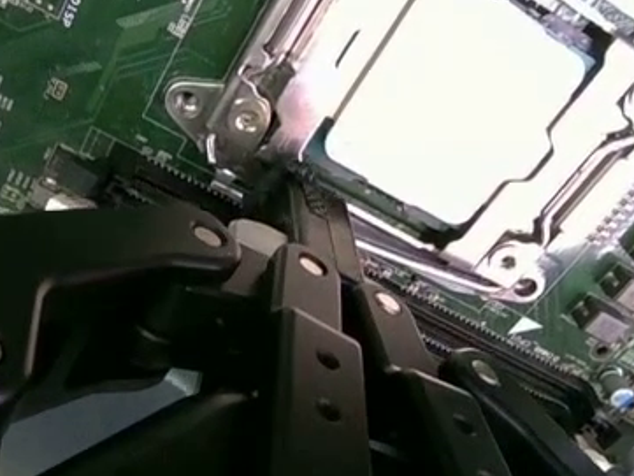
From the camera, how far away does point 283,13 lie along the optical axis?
0.139m

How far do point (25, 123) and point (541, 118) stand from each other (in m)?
0.112

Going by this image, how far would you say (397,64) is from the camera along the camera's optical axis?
0.142m

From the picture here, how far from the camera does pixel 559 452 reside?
0.353 ft

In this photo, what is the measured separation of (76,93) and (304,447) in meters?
0.104

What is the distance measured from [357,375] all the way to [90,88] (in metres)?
0.092

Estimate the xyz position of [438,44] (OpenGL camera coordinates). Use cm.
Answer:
(2.3, 3.8, -14.0)

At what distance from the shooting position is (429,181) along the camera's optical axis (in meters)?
0.155

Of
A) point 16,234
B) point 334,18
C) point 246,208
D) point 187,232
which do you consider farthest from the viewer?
point 246,208

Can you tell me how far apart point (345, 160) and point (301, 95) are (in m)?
0.017

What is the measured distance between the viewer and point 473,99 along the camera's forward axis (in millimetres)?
147

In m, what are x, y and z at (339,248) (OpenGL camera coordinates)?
(0.004, -0.002, -0.136)

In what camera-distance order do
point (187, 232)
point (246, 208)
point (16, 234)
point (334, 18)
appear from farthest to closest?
point (246, 208) → point (334, 18) → point (187, 232) → point (16, 234)

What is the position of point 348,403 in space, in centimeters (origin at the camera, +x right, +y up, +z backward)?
(0.4, -2.1, -8.7)

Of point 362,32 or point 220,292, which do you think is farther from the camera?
point 362,32

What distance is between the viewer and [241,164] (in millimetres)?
155

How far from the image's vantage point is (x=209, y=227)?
0.383 ft

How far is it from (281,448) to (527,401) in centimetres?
6.0

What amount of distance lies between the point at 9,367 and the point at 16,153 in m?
0.097

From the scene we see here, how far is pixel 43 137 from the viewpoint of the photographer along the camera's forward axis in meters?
0.152

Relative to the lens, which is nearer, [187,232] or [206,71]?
[187,232]

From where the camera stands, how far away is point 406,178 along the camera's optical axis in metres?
0.154

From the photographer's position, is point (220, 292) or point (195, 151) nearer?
point (220, 292)
